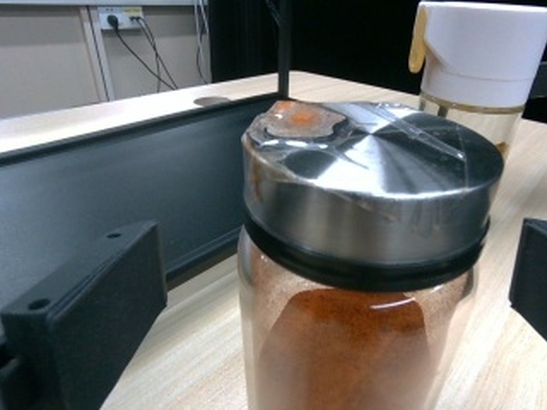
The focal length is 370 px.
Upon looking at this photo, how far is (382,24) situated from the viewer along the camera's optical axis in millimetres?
1129

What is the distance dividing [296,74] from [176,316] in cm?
55.8

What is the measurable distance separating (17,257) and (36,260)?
0.041 feet

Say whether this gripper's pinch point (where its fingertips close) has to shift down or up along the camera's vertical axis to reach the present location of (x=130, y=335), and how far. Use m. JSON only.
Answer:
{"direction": "down", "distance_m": 0.018}

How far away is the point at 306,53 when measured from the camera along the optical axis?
135.2 cm

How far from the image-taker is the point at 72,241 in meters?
0.23

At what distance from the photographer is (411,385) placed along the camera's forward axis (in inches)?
3.33

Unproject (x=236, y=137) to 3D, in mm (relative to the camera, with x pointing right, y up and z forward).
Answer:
(-35, 65, 364)

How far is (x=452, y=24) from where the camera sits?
0.18 meters

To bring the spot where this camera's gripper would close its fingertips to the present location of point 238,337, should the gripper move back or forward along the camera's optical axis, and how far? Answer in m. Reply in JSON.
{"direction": "forward", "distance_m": 0.060}

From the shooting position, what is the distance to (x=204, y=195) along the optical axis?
267mm

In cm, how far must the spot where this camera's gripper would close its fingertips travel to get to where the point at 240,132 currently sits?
28.1

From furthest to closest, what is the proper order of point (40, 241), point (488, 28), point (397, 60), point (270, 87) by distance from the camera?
point (397, 60) > point (270, 87) > point (40, 241) > point (488, 28)

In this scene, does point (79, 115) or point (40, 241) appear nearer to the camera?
point (40, 241)

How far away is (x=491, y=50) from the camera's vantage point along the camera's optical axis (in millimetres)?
175

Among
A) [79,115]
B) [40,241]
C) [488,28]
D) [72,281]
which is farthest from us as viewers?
[79,115]

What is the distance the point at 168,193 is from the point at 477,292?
0.686ft

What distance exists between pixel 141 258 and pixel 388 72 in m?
1.24

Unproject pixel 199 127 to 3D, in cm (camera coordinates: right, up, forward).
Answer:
(-7.5, 8.0, 39.0)

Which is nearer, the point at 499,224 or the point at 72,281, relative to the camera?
the point at 72,281

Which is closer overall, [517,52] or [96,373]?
[96,373]

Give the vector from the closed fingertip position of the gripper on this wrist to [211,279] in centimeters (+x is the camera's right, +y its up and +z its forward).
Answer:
(-5.4, -3.3, 9.5)

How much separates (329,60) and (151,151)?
43.72 inches

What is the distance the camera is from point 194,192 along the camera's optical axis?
0.27 m

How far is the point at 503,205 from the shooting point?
0.879 feet

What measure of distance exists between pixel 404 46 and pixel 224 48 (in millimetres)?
739

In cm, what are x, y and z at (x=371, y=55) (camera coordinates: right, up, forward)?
(32.1, 48.9, 118.7)
